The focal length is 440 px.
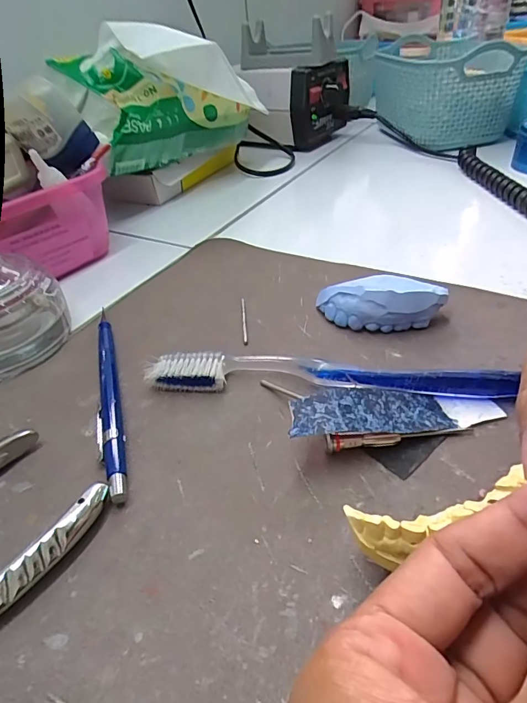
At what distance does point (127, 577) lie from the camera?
0.146 m

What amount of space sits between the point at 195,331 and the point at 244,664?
163mm

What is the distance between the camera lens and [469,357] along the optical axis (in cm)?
21.6

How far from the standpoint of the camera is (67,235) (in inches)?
11.93

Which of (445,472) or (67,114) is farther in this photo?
(67,114)

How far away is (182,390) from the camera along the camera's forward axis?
21.2cm

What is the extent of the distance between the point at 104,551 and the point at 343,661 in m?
0.098

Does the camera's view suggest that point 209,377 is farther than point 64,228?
No

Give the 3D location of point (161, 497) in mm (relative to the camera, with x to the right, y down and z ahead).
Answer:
(-40, 56, 169)

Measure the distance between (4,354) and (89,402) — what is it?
0.067m

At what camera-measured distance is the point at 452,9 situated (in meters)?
0.584

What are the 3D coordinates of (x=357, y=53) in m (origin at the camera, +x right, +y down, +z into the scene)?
(0.120, -0.383, 0.561)

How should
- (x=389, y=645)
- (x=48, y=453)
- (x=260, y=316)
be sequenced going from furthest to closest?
(x=260, y=316) → (x=48, y=453) → (x=389, y=645)

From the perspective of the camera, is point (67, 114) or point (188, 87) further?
point (188, 87)

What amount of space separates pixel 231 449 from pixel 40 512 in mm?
77

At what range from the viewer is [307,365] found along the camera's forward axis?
8.24 inches

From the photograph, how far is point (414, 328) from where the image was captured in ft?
0.768

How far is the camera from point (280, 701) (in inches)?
4.60

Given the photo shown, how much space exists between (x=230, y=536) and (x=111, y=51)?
14.78 inches

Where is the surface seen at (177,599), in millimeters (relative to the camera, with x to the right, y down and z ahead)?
(-28, 79, 139)

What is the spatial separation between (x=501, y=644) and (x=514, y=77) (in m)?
0.506

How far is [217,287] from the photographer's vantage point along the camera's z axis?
0.284m

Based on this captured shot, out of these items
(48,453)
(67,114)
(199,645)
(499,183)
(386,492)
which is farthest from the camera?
(499,183)
